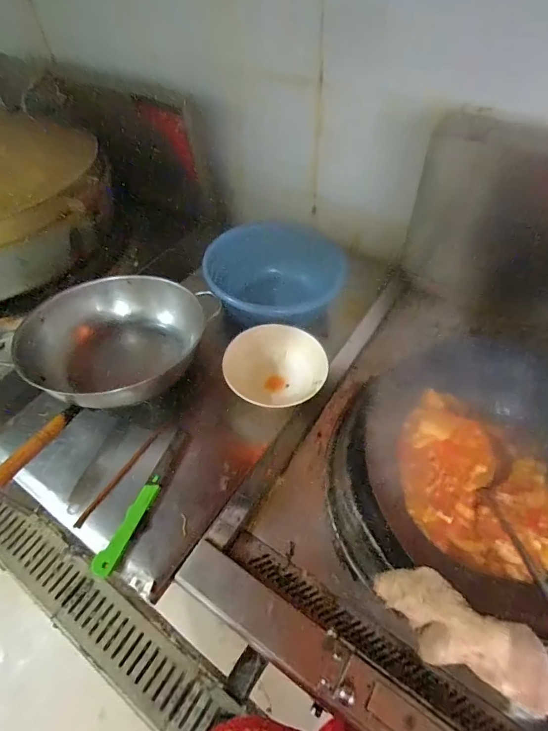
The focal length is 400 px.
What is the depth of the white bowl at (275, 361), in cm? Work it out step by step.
Edges: (221, 366), (329, 366)
True span across the view ≈ 23.4 cm
Apparent span = 329 - 221 = 108 px
Depth = focal length × true span / apparent span = 400 × 23.4 / 108 = 86.7 cm
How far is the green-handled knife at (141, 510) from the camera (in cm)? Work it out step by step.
Edges: (188, 437), (96, 576)
True span across the view ≈ 30.2 cm
Apparent span = √((188 - 96)² + (576 - 437)²) = 167 px
Depth = focal length × true span / apparent span = 400 × 30.2 / 167 = 72.3 cm
